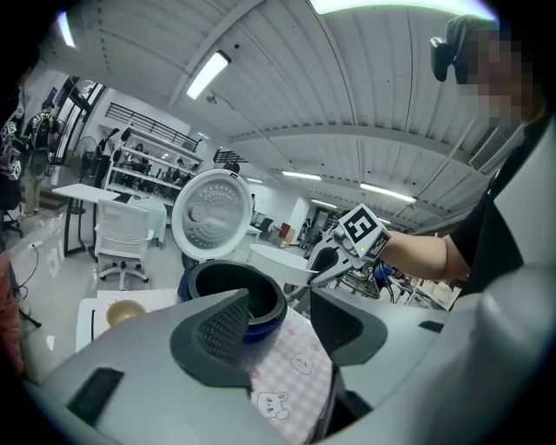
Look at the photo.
Find out if the spot at 302,214 is farther than 3 m from the camera
Yes or no? yes
Work out how far the spot at 254,222 is from the spot at 294,130. Reply in plain English. The estimated distance from the spot at 294,130 to the spot at 254,222 is 3.50 m.
Quick one: depth of the spot at 271,188? Reply in plain English. From the look of it, the spot at 271,188 is 4.81 m from the camera.
Judging by depth only, is the spot at 217,308 nearer to the viewer than the spot at 313,261? Yes or no? yes
What's the length of the vector from the spot at 271,188 to the spot at 302,214? Reply in plain English. The vector from the spot at 271,188 to the spot at 302,214 has a length of 1.52 m.
